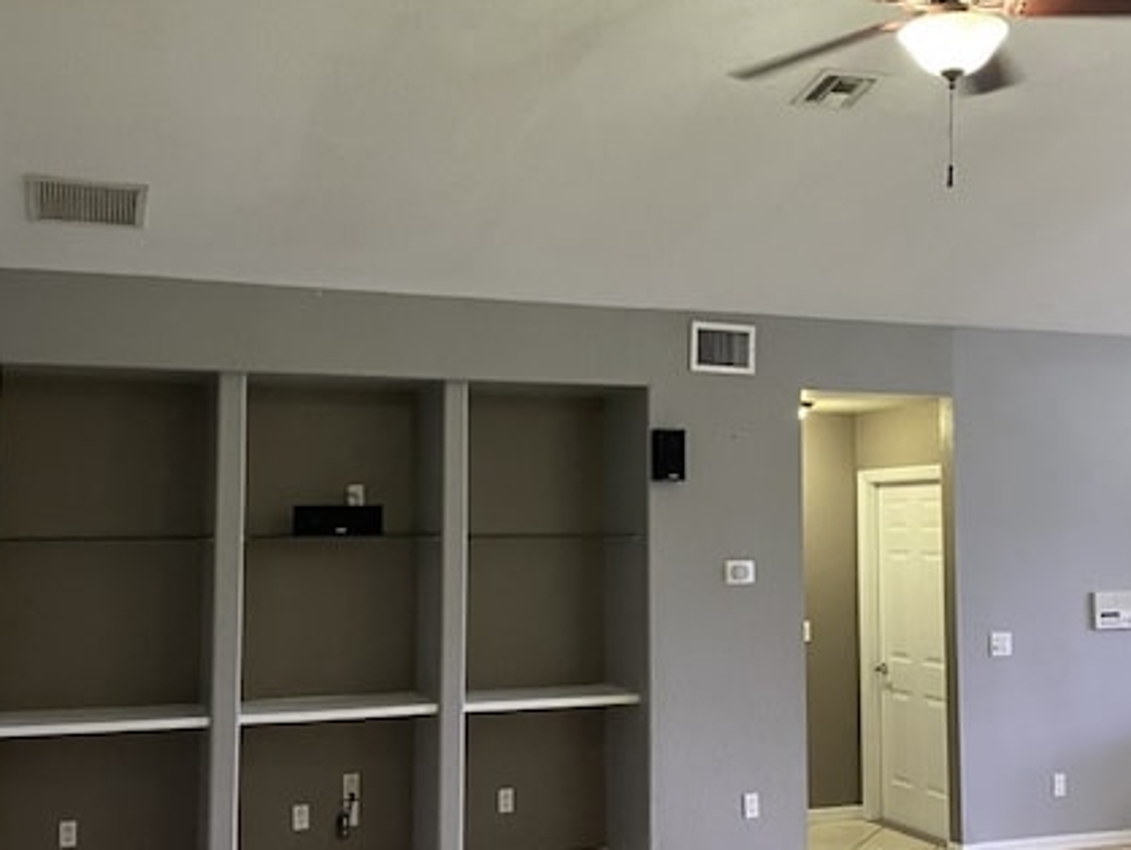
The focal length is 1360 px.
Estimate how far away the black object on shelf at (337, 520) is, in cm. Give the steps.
Edge pixels: (291, 521), (384, 520)
Real span: about 41.5 cm
Span in the image = sqrt((384 - 291)^2 + (521 - 520)^2) = 93 px
Distance = focal length * real span / span in the image = 1360 * 41.5 / 93 = 606.9 cm
